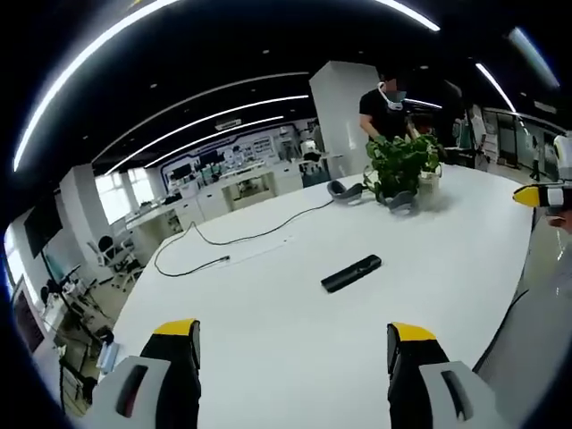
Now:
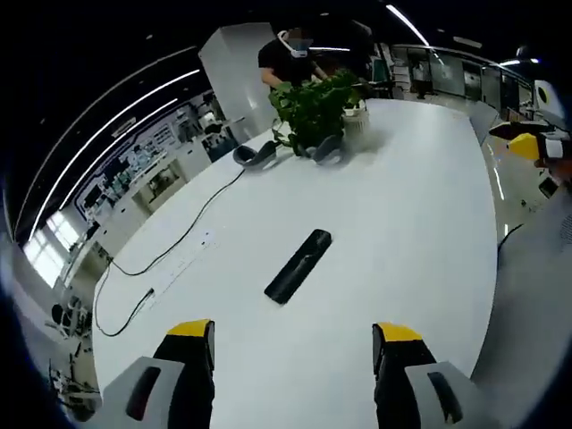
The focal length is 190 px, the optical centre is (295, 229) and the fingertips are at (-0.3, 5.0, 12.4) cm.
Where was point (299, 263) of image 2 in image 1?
[353, 271]
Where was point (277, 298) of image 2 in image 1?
[329, 288]
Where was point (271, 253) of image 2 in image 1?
[335, 261]
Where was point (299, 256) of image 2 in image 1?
[354, 267]
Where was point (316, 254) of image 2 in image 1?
[367, 270]
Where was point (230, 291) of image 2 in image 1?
[294, 276]
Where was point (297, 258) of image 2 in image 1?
[352, 268]
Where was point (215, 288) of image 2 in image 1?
[284, 271]
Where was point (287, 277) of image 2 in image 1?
[341, 278]
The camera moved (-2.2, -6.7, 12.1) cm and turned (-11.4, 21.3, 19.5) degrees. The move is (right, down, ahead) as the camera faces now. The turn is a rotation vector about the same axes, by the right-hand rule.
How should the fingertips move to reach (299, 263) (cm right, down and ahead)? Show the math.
Match in image 1: (353, 271)
Lens distortion: small
With the camera's turn undone = (353, 271) rotated by (11.4, -21.3, -19.5) degrees = (285, 223)
Disparity in y = 223 - 263 = -40 px
Pixels from centre = 223 - 229 = -6 px
Depth = (focal length * move down - pixels from centre * move ahead) / disparity = (190 * (-6.7) - (-6) * 12.1) / (-40) = (-1273 - (-72.6)) / (-40) = -1200.4 / (-40) = 30.0 cm
Right of the camera = (x - centre x) * depth / focal length = (299 - 295) * 30.0 / 190 = 0.6 cm
Down from the camera = (y - centre y) * depth / focal length = (263 - 229) * 30.0 / 190 = 5.4 cm
Offset = (right, down, depth) - fingertips = (0.6, 5.4, 30.0) - (-0.3, 5.0, 12.4) = (0.9, 0.4, 17.6) cm
Would the fingertips close on that exact spot? no
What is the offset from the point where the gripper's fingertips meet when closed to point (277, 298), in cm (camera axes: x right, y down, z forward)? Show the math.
Match in image 1: (329, 288)
Lens distortion: small
With the camera's turn undone = (329, 288) rotated by (11.4, -21.3, -19.5) degrees = (270, 246)
Disparity in y = 246 - 298 = -52 px
Pixels from centre = 246 - 229 = 17 px
Depth = (focal length * move down - pixels from centre * move ahead) / disparity = (190 * (-6.7) - 17 * 12.1) / (-52) = (-1273 - 205.7) / (-52) = -1478.7 / (-52) = 28.4 cm
Right of the camera: about -2.9 cm
Down from the camera: about 11.0 cm
Offset = (right, down, depth) - fingertips = (-2.9, 11.0, 28.4) - (-0.3, 5.0, 12.4) = (-2.6, 6.0, 16.0) cm
Would the fingertips close on that exact spot? no
